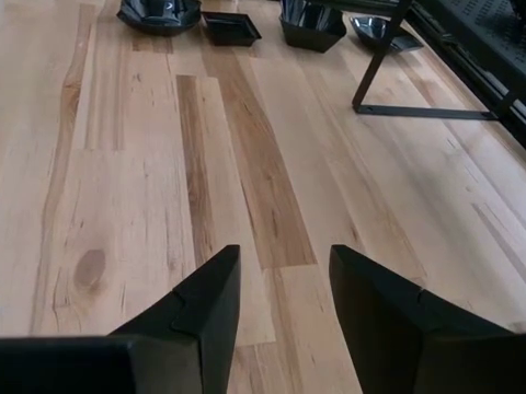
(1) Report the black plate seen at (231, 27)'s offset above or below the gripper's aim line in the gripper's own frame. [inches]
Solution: 4.0 up
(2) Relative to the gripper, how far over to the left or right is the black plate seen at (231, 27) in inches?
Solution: 1.8 left
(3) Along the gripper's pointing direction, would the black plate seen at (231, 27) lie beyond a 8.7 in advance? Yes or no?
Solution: Yes
